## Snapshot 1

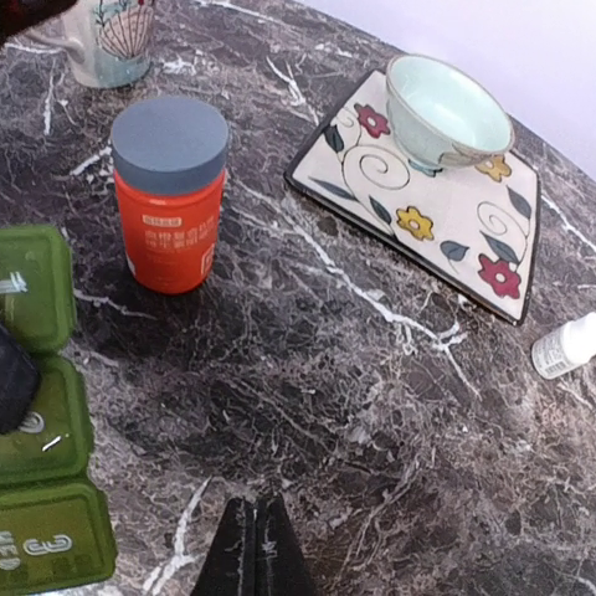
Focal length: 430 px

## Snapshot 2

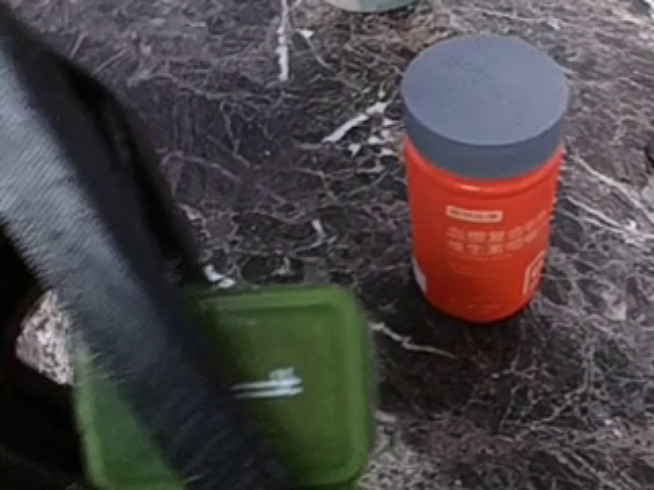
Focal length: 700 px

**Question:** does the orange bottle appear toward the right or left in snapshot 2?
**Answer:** right

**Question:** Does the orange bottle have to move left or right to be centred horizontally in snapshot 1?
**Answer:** right

